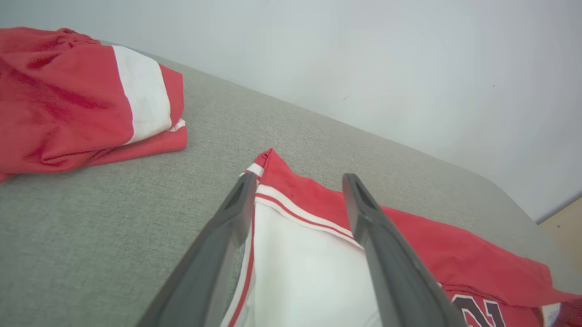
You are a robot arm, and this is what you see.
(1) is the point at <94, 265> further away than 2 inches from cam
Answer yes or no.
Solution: Yes.
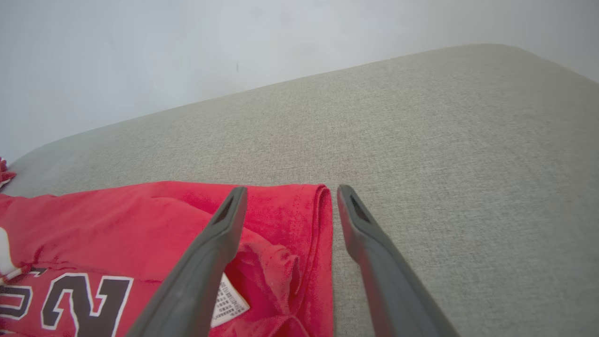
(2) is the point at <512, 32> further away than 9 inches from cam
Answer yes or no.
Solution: Yes.
